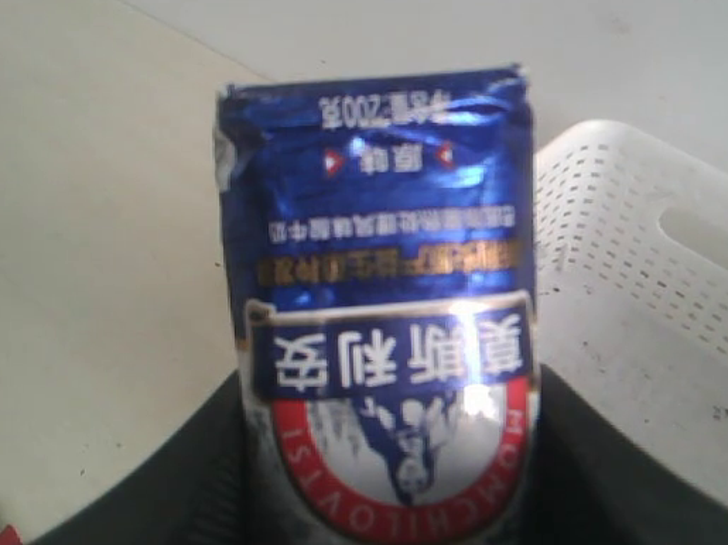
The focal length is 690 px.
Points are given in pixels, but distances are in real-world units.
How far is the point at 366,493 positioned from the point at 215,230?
31.1 cm

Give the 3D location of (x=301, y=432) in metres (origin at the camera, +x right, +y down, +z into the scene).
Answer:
(-0.007, 0.019, 0.086)

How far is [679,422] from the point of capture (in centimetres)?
30.2

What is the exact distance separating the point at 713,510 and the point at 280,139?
0.061 metres

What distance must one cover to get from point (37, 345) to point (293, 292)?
28.7cm

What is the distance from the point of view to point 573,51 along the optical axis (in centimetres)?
31.0

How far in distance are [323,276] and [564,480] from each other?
0.038m

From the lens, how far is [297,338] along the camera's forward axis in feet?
0.281

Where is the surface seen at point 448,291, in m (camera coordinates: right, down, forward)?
(0.010, 0.002, 0.085)

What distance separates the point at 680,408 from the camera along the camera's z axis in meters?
0.306

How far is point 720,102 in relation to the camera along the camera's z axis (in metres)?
0.280

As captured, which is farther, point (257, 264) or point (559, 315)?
point (559, 315)

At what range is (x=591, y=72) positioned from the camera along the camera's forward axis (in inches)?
12.21

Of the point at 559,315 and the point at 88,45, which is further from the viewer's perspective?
the point at 88,45

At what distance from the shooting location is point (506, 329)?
8.8 centimetres

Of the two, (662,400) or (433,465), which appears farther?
(662,400)

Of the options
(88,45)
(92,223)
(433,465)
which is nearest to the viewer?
(433,465)

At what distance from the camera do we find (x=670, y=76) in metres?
0.287

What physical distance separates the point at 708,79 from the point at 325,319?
10.03 inches

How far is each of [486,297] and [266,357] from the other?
0.093 feet

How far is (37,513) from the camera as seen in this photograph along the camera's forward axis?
0.932ft

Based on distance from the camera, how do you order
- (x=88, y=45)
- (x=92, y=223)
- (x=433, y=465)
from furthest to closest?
(x=88, y=45) > (x=92, y=223) > (x=433, y=465)

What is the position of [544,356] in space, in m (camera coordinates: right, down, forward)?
(0.085, 0.039, 0.328)
